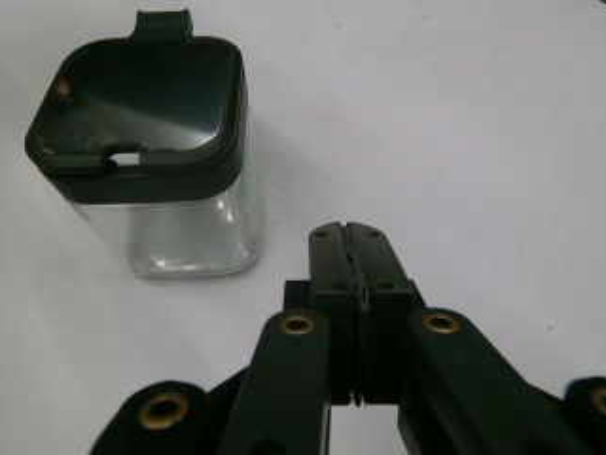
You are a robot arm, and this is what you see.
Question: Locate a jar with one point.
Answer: (182, 232)

